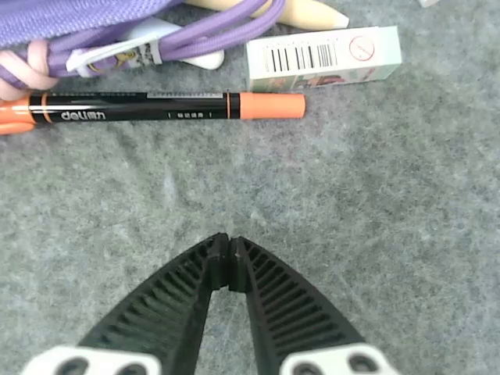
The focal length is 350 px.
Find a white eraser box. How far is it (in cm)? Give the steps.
Pixel: (324, 57)
Edge pixels: (247, 67), (401, 50)
Span in the image = √((401 − 247)² + (67 − 50)²) = 155 px
Physical span ≈ 6.2 cm
Depth = focal length × physical span ÷ span in the image = 350 × 6.2 ÷ 155 = 14.0 cm
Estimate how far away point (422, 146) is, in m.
0.152
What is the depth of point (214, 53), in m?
0.139
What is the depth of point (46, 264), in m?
0.132
